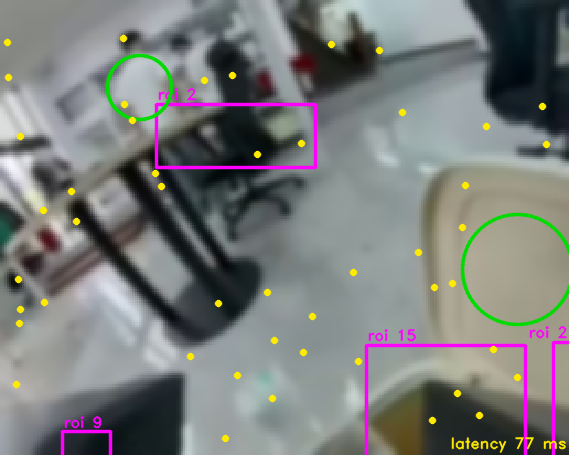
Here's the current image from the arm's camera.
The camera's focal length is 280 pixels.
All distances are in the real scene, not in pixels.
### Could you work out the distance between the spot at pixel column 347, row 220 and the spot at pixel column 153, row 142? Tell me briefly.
Roughly 0.95 meters in a straight line.

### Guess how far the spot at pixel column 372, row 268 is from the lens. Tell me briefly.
Maybe 0.98 meters.

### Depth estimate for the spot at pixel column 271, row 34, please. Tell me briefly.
Its depth is about 3.03 meters.

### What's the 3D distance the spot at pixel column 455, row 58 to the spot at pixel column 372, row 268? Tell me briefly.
Approximately 4.78 meters.

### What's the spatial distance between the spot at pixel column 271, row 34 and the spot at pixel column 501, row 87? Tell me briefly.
~3.11 meters

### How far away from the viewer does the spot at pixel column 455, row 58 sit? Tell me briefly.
Estimated at 3.76 meters.

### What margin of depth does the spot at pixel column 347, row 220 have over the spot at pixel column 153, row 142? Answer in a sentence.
The spot at pixel column 347, row 220 is farther by 0.68 meters.

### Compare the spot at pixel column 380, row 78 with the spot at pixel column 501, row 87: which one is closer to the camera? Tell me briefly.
That would be the spot at pixel column 501, row 87.

